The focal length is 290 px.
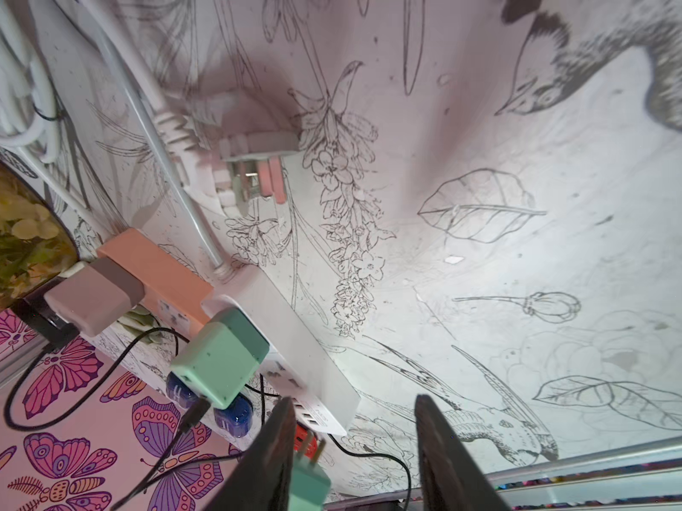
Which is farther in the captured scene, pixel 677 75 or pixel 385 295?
pixel 385 295

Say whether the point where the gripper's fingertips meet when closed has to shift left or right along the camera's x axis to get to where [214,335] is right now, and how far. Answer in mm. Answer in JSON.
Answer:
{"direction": "left", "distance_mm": 83}

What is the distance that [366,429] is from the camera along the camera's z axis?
0.990 ft

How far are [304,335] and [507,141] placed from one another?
185mm

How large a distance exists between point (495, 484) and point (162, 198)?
357 millimetres

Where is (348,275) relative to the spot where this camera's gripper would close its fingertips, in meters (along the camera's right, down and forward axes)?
(0.000, -0.037, 0.086)

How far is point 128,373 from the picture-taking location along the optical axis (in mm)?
750

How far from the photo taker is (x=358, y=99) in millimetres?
119

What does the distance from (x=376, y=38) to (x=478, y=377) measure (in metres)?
0.184

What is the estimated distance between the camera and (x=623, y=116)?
0.281ft

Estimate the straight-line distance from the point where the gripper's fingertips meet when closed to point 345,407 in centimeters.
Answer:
17.0

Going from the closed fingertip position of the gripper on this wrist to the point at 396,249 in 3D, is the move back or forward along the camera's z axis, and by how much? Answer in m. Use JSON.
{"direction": "forward", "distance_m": 0.058}

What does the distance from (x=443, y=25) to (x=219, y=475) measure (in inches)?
34.38

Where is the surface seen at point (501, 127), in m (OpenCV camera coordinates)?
(0.059, -0.044, 0.102)

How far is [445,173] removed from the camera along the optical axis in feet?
0.393

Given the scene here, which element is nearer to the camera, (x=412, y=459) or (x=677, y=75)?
(x=677, y=75)

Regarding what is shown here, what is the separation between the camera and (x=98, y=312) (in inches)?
8.87

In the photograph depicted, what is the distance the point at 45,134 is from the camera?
234 mm

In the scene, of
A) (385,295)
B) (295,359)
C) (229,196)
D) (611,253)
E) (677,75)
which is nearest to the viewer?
(677,75)

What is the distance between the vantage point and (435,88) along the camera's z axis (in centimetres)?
10.4

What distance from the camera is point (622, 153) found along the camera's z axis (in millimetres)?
91

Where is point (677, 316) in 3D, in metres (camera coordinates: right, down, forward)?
(0.137, 0.023, 0.111)

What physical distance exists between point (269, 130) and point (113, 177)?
0.193m

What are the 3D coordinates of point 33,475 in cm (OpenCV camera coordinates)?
(-60.7, 40.6, 60.8)

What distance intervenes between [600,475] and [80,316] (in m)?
0.376

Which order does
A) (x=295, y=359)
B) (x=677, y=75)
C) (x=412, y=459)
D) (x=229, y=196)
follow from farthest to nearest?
(x=412, y=459), (x=295, y=359), (x=229, y=196), (x=677, y=75)

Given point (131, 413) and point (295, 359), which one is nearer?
point (295, 359)
